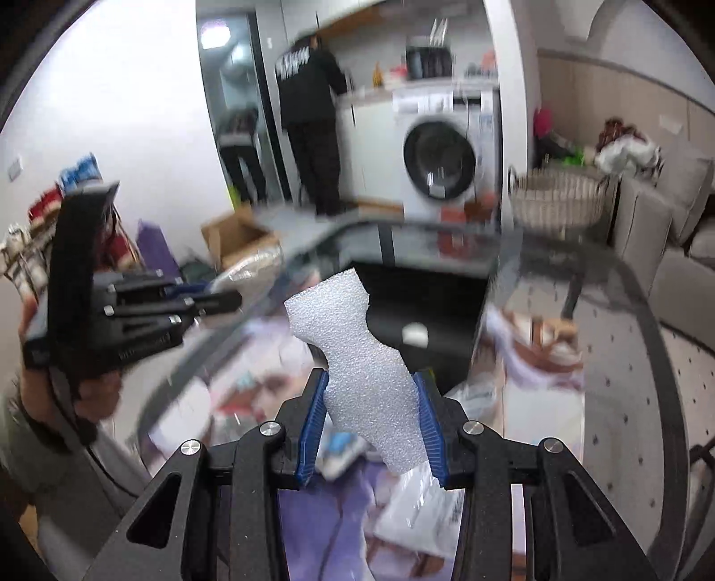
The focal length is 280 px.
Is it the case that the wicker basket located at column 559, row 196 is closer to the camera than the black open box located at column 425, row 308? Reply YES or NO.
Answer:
NO
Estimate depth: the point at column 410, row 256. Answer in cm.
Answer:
About 64 cm
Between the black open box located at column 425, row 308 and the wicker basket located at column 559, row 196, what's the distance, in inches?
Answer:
About 35 in
